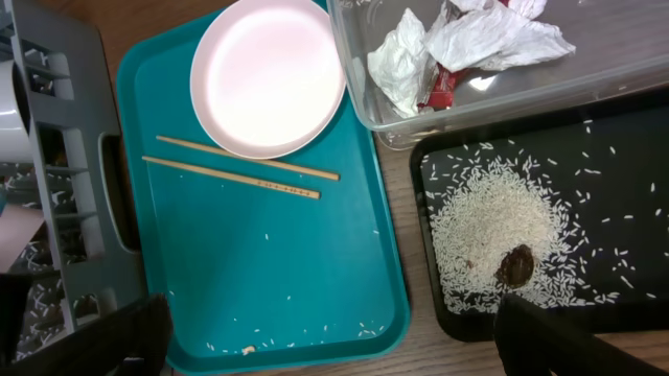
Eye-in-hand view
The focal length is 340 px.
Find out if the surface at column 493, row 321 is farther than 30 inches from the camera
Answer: No
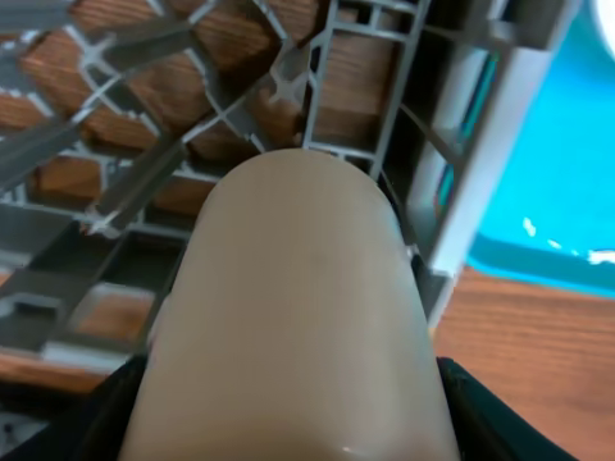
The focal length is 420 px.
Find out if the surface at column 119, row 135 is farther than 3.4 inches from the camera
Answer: Yes
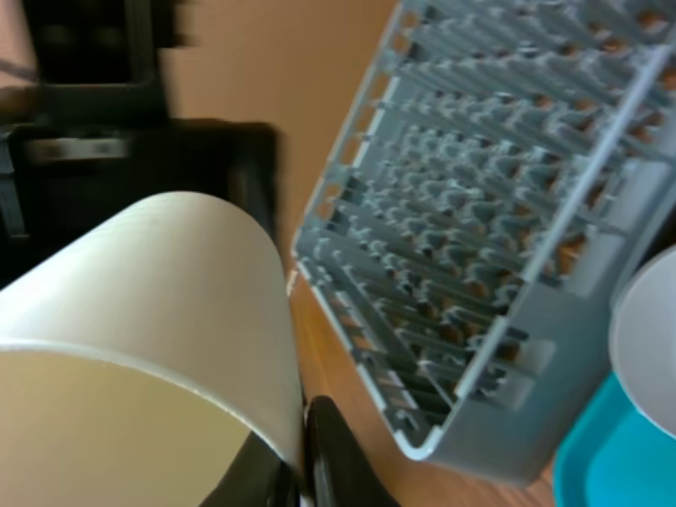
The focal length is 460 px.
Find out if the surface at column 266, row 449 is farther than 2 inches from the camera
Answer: Yes
